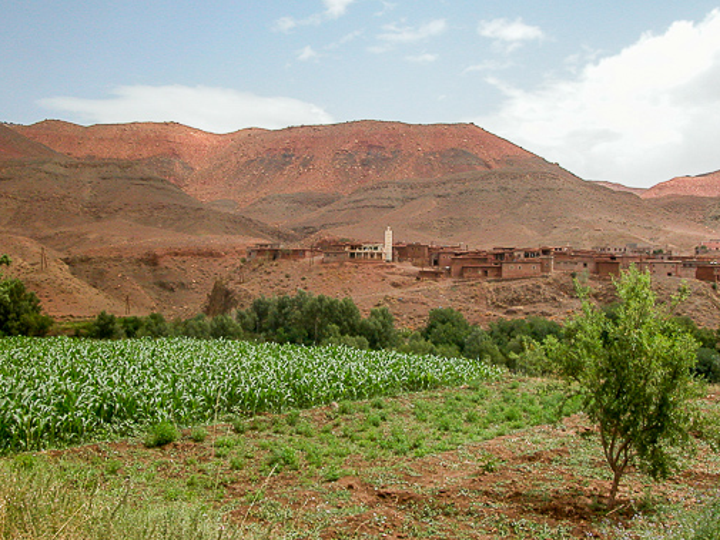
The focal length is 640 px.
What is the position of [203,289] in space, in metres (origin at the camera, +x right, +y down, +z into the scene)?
(-14.33, 1.81, 58.63)

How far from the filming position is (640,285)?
8633 millimetres

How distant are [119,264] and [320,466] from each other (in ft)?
174

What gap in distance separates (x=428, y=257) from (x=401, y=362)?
114 ft

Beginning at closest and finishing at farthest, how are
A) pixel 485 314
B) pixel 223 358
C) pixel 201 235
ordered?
pixel 223 358 → pixel 485 314 → pixel 201 235

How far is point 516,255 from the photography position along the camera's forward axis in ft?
170

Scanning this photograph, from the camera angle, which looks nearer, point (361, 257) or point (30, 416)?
point (30, 416)

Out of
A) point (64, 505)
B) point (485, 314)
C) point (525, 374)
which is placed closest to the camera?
point (64, 505)

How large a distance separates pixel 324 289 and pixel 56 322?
1810 cm

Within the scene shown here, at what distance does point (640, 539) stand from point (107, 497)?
576cm

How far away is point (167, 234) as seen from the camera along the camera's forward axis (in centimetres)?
7556

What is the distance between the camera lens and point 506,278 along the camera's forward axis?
4722cm

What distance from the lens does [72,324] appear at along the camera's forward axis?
4296 centimetres

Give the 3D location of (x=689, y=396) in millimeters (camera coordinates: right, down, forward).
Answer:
(4191, 1611, 8291)

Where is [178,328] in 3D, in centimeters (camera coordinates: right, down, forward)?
(-1056, 340, 3753)

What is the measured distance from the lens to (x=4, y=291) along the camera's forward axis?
92.3 ft

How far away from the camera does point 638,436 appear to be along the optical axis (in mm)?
8517

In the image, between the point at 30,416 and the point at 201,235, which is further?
the point at 201,235

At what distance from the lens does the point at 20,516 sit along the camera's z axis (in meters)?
5.59

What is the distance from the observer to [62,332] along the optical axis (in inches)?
1578

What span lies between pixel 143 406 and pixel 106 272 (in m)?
47.2

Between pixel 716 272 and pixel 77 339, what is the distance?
43.9 m

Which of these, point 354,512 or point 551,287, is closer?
point 354,512
